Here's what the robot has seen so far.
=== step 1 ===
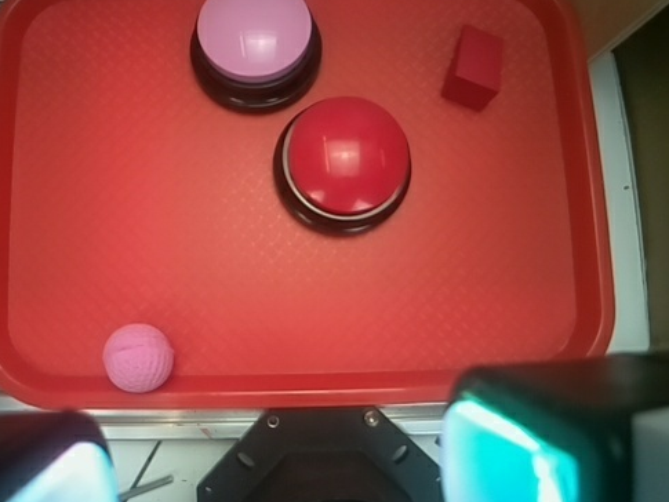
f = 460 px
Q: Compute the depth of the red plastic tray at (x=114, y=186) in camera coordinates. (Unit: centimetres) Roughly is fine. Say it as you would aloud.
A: Thirty-one centimetres.
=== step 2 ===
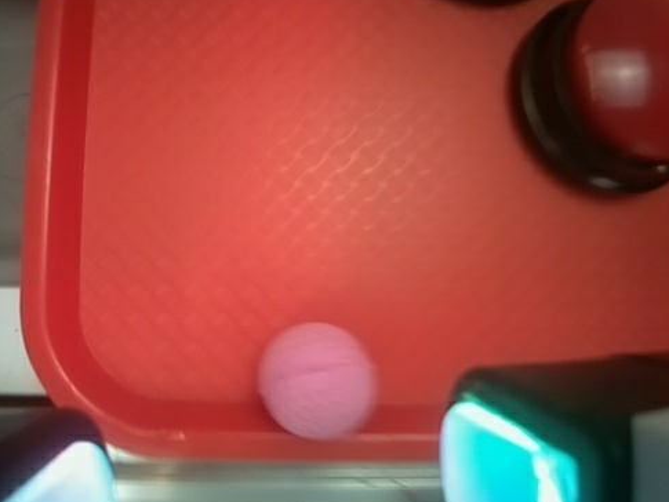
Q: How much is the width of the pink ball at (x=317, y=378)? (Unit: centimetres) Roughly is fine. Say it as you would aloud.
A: Four centimetres.
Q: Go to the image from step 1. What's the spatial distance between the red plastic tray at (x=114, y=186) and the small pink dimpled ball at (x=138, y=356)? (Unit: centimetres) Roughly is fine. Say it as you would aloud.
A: Twelve centimetres.
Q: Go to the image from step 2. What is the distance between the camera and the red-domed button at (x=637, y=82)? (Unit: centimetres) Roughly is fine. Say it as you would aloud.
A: Seventeen centimetres.
